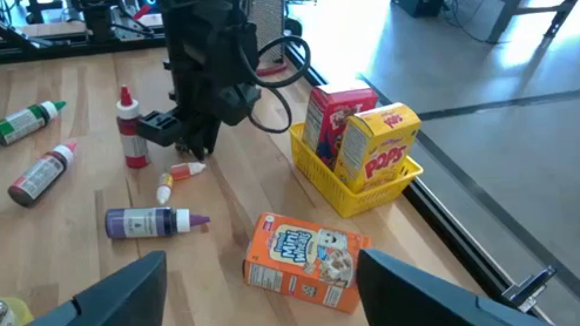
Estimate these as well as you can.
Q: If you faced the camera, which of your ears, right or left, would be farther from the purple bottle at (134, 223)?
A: left
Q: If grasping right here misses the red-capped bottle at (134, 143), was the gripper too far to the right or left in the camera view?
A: right
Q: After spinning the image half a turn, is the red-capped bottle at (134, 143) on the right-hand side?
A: yes
